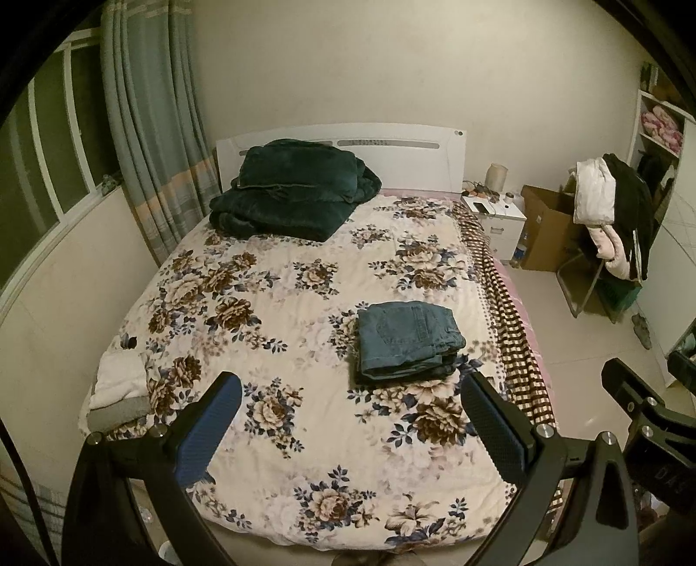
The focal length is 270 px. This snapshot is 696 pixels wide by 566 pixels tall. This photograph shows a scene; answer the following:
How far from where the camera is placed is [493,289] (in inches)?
37.67

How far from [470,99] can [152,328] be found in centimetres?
221.2

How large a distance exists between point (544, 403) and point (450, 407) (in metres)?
0.320

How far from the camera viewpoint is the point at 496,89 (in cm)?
119.4

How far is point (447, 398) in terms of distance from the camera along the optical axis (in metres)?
0.672

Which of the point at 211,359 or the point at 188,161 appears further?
the point at 188,161

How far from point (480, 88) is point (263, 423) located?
7.021 feet

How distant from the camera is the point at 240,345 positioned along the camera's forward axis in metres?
0.819

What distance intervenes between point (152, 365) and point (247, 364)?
39.5cm

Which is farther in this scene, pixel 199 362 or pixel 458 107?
pixel 458 107

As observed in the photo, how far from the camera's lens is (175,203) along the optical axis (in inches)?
52.83

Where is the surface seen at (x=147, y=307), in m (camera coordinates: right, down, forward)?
(-0.908, 0.068, 0.928)

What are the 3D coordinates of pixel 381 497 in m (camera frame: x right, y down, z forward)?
(0.079, 0.514, 0.510)

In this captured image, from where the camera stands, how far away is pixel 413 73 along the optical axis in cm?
122.5

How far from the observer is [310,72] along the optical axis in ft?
4.119

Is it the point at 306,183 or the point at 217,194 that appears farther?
the point at 217,194

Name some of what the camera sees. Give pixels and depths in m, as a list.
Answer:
- bed (305,488): 0.532 m
- dark green blanket (292,192): 1.280 m
- jeans (407,340): 0.695 m

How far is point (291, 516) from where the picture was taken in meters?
0.478
